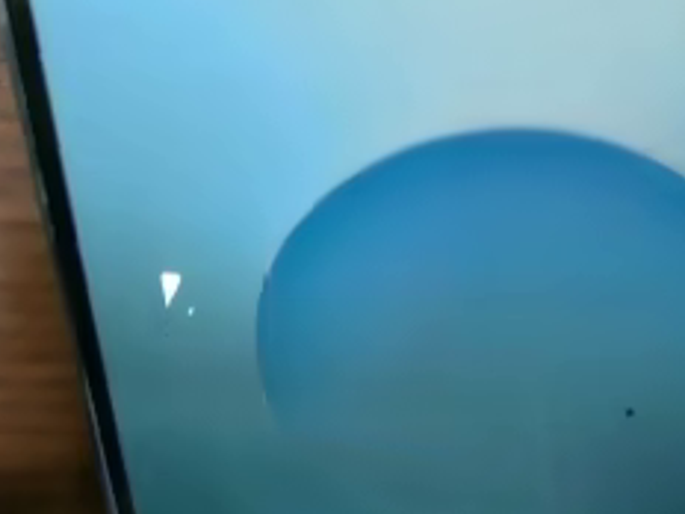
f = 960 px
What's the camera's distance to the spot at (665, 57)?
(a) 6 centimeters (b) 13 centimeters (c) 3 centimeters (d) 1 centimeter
(a)
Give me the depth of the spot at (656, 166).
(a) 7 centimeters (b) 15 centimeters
(a)
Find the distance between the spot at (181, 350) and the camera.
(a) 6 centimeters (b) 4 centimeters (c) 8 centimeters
(c)
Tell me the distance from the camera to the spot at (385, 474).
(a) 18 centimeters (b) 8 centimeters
(b)
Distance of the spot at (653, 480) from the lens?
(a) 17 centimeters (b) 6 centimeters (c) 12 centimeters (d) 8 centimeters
(d)
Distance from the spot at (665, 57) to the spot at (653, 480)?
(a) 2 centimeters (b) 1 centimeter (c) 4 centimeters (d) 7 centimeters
(c)
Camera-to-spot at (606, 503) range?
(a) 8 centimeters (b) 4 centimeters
(a)
